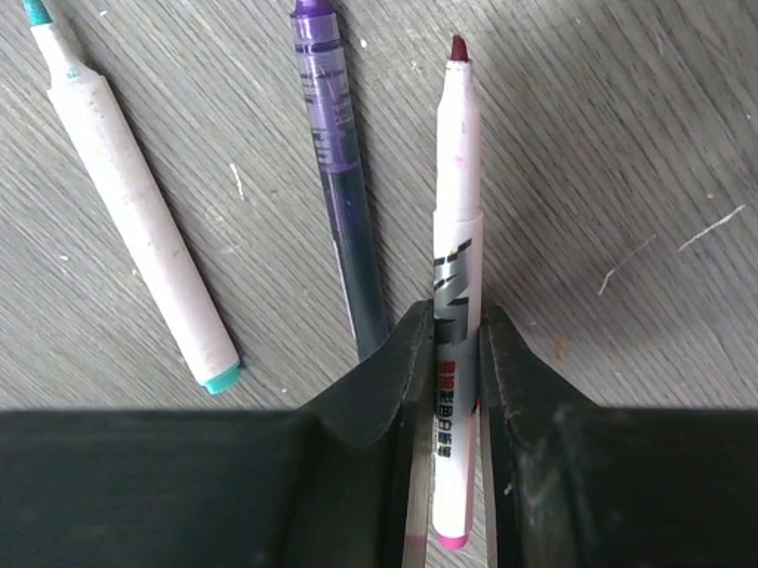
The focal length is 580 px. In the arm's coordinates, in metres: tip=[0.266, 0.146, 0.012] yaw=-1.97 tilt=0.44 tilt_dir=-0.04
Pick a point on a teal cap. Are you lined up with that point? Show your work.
Teal cap: pixel (215, 386)
Spot straight below the gripper: (459, 308)
Offset right in the picture ≈ -0.072 m
Offset up in the picture ≈ -0.030 m
Picture right, in the arm's axes = (cos(yaw), sin(yaw)) = (cos(-1.97), sin(-1.97)) = (-0.389, -0.921)
Picture up, in the arm's axes = (-sin(yaw), cos(yaw)) = (0.921, -0.389)
Move = offset right × picture right + offset up × picture up = -0.072 × (-0.389, -0.921) + (-0.030) × (0.921, -0.389) = (0.000, 0.078) m
New position = tip + move = (0.266, 0.146) + (0.000, 0.078) = (0.266, 0.224) m
Distance to move = √(0.000² + 0.078²) = 0.078 m
Lined up (within 0.02 m)? 0.078 ≥ 0.02, so no
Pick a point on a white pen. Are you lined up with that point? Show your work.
White pen: pixel (80, 92)
Spot straight below the gripper: (459, 308)
Offset right in the picture ≈ -0.087 m
Offset up in the picture ≈ 0.055 m
Picture right, in the arm's axes = (cos(yaw), sin(yaw)) = (cos(-1.97), sin(-1.97)) = (-0.389, -0.921)
Picture up, in the arm's axes = (-sin(yaw), cos(yaw)) = (0.921, -0.389)
Move = offset right × picture right + offset up × picture up = -0.087 × (-0.389, -0.921) + 0.055 × (0.921, -0.389) = (0.084, 0.059) m
New position = tip + move = (0.266, 0.146) + (0.084, 0.059) = (0.350, 0.205) m
Distance to move = √(0.084² + 0.059²) = 0.103 m
Lined up (within 0.02 m)? 0.103 ≥ 0.02, so no
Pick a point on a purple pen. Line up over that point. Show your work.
Purple pen: pixel (320, 55)
Spot straight below the gripper: (459, 308)
Offset right in the picture ≈ -0.026 m
Offset up in the picture ≈ 0.065 m
Picture right, in the arm's axes = (cos(yaw), sin(yaw)) = (cos(-1.97), sin(-1.97)) = (-0.389, -0.921)
Picture up, in the arm's axes = (-sin(yaw), cos(yaw)) = (0.921, -0.389)
Move = offset right × picture right + offset up × picture up = -0.026 × (-0.389, -0.921) + 0.065 × (0.921, -0.389) = (0.070, -0.001) m
New position = tip + move = (0.266, 0.146) + (0.070, -0.001) = (0.336, 0.145) m
Distance to move = √(0.070² + (-0.001)²) = 0.070 m
Lined up already (within 0.02 m)? 0.070 ≥ 0.02, so no
